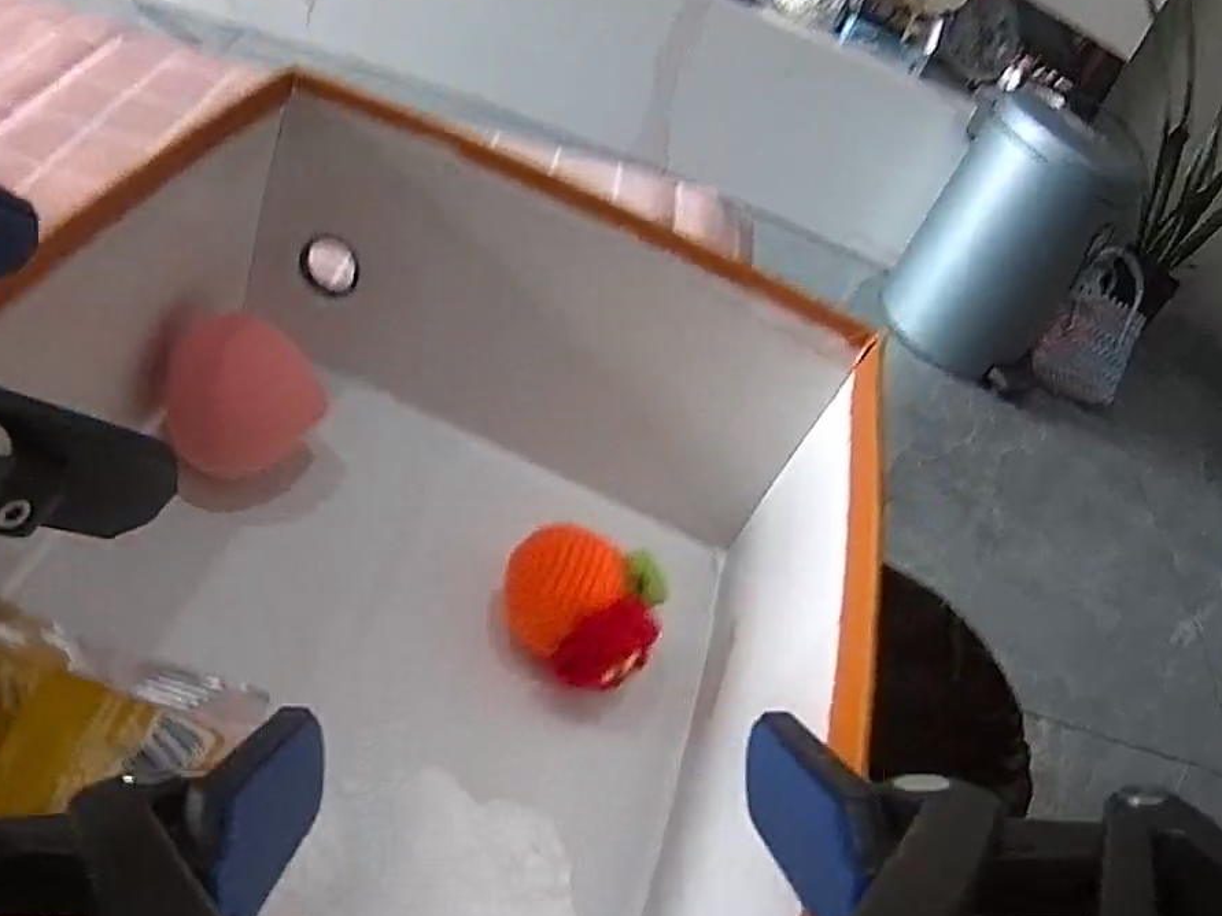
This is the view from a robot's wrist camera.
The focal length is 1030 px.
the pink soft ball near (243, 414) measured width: 5.4 cm.
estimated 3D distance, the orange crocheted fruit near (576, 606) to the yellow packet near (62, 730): 15.3 cm.
